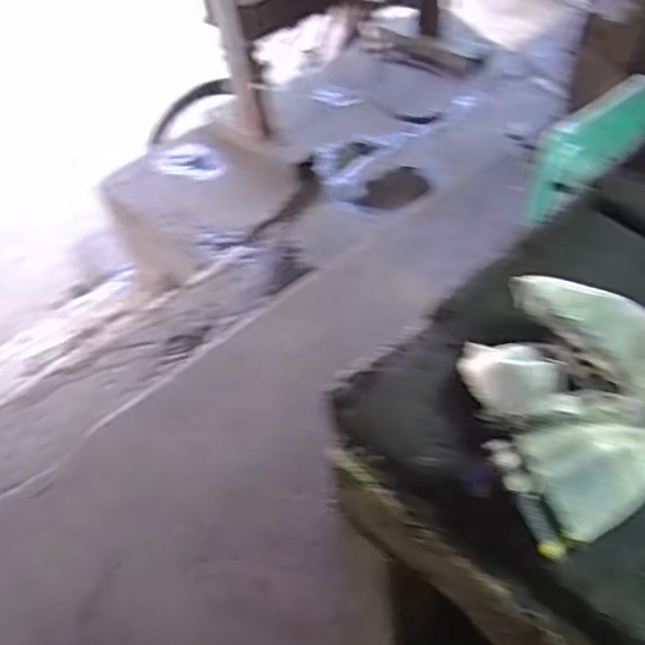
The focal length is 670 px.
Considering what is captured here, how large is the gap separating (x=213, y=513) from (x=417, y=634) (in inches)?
34.70

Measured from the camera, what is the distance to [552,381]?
1.194ft

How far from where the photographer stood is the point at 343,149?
2888mm

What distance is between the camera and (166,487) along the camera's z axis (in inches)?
56.15

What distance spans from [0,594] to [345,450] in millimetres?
1169

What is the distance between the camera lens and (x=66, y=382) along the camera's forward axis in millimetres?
2133

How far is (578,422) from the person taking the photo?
0.32 meters

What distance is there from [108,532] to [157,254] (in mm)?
1665

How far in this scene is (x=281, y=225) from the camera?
2.55m

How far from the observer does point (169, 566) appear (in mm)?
1306

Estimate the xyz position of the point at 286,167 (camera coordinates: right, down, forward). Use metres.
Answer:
(-0.116, -0.582, 2.777)

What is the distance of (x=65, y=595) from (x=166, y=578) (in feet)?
0.62

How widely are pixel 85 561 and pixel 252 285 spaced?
46.53 inches

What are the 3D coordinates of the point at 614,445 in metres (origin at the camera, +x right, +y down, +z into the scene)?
(0.142, 0.060, 0.304)

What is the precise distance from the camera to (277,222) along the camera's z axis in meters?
2.57

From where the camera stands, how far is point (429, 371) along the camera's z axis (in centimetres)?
43.2

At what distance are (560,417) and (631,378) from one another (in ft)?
0.17

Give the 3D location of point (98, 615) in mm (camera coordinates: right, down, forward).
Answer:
(-411, 555, 1257)
